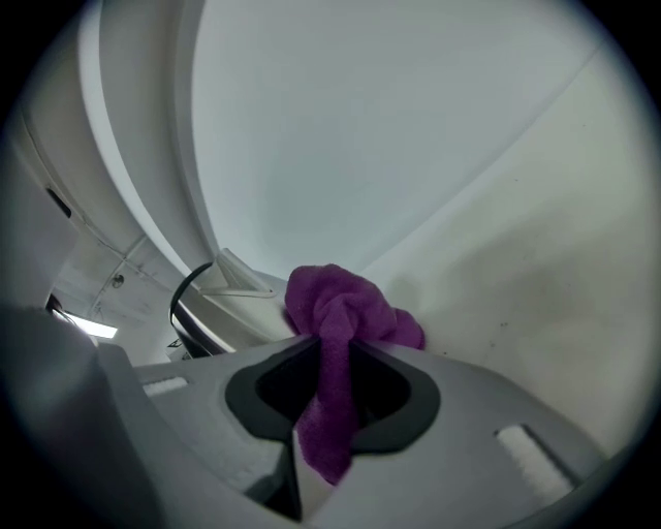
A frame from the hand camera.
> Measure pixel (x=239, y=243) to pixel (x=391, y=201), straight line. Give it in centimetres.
52.5 centimetres
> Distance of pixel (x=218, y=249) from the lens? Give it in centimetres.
64.9 centimetres
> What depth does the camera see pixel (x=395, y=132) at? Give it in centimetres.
16.3 centimetres
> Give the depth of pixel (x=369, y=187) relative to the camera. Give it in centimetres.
23.3 centimetres
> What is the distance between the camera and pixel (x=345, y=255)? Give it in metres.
0.375 metres
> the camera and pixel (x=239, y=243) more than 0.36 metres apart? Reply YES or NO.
YES
